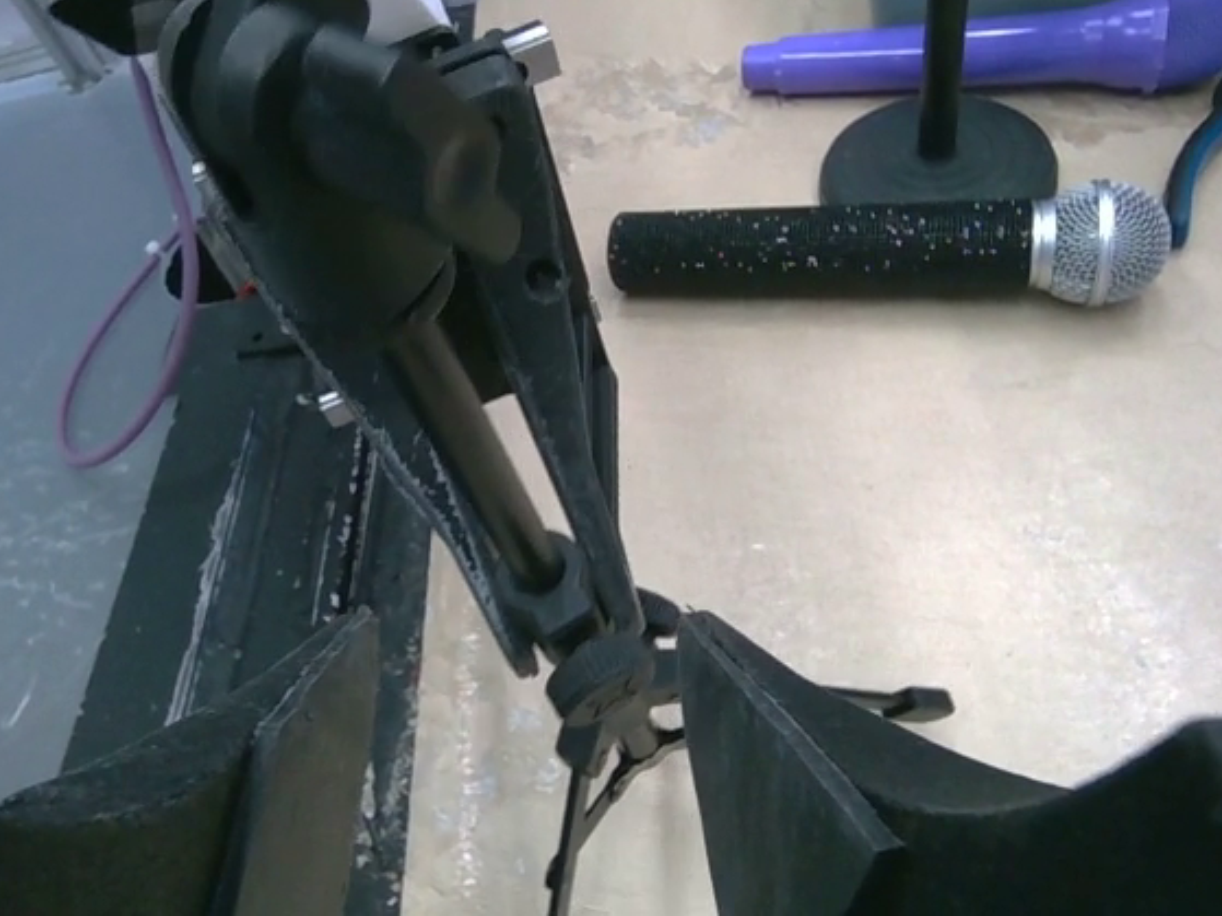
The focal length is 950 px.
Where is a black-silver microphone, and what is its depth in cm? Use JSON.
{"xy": [1074, 243], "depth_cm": 37.5}
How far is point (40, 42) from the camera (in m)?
0.796
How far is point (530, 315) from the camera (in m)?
0.199
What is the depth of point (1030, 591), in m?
0.336
